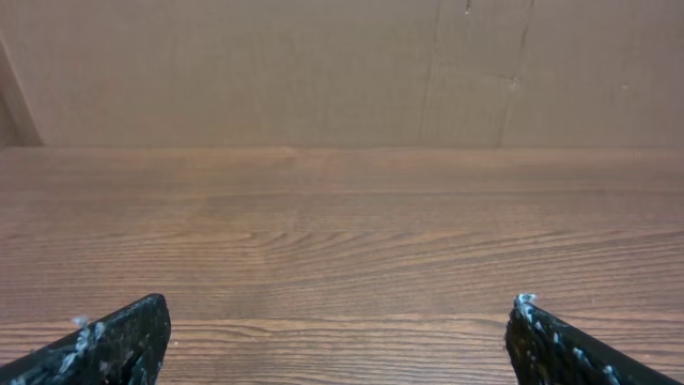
Operator: From where this photo was taken, how far away is the brown board wall located at <322, 64>?
1: 2.212 m 2: 1.103 m 3: 0.550 m
Robot: 3
Operator: Give an estimate of the distance between the spot at pixel <301, 286> and the brown board wall located at <322, 64>.
1: 0.600 m 2: 0.366 m 3: 0.984 m
Robot: 2
Operator: What's the distance from my viewpoint to the spot at pixel <216, 118>?
1: 0.585 m 2: 0.151 m 3: 0.297 m 4: 1.150 m
Robot: 1
Operator: Camera distance of the spot at pixel <301, 286>?
1: 1.207 m 2: 0.631 m 3: 0.172 m 4: 0.330 m
Robot: 4
Operator: In this picture, how far from the camera is the spot at pixel <134, 65>?
1: 0.540 m 2: 0.798 m 3: 0.365 m
Robot: 1
Operator: Straight-line distance, the spot at pixel <480, 279> to the spot at pixel <134, 65>?
1: 0.579 m 2: 1.000 m
Robot: 1
Operator: Work out how far the spot at pixel <480, 279> is from the camera's viewpoint.
1: 0.485 m 2: 0.240 m 3: 0.341 m 4: 0.689 m
Robot: 3
